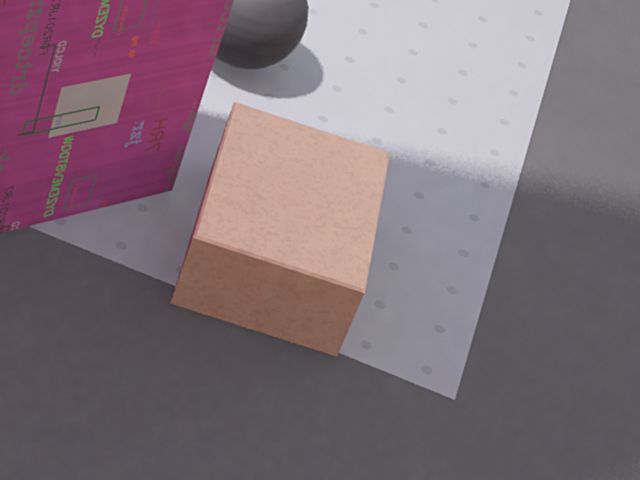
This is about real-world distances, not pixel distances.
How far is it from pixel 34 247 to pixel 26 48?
7.4 centimetres

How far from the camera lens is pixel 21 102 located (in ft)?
1.731

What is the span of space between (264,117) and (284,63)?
0.258 feet

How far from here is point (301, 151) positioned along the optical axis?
588mm

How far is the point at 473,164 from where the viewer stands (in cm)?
65.9

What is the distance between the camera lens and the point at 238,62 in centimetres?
64.5

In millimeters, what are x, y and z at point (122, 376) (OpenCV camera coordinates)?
(-56, 39, 536)

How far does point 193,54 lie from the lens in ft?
1.833

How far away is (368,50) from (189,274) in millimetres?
168

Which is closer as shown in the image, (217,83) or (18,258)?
(18,258)

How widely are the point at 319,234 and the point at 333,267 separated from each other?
1.4cm

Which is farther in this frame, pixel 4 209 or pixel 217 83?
pixel 217 83

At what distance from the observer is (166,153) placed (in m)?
0.585

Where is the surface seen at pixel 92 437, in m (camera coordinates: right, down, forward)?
(-0.062, 0.054, 0.516)

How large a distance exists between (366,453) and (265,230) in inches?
2.81

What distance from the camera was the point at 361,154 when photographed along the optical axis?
596 millimetres

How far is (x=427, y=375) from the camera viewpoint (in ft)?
1.881

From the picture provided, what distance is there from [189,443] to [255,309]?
2.06 inches

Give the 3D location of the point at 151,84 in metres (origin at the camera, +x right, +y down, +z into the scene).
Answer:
(-0.049, -0.046, 0.557)

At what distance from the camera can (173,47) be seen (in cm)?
55.1
